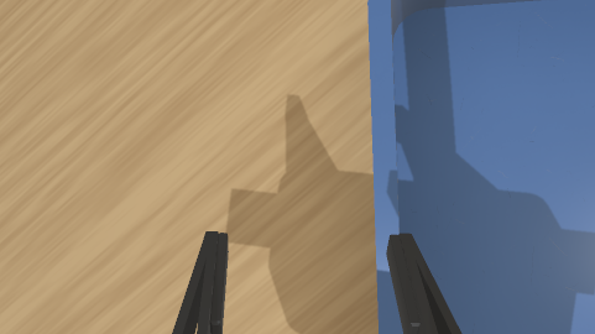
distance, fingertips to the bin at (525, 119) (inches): 5.0
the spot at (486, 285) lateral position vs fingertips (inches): right: 2.8
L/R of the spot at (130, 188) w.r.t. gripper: left
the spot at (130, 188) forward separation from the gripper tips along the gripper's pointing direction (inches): 3.9
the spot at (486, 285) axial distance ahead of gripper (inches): 1.9
